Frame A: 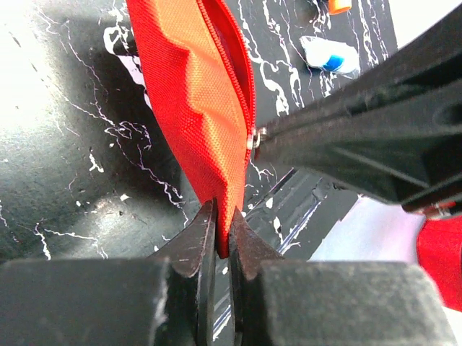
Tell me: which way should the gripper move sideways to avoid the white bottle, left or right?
left

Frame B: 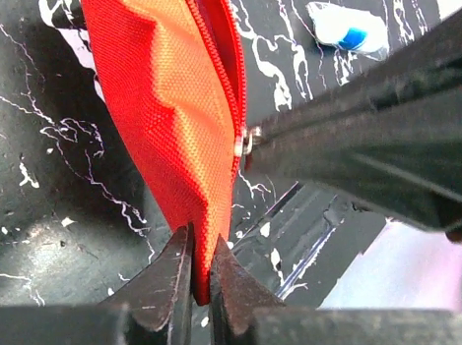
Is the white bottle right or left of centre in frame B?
right

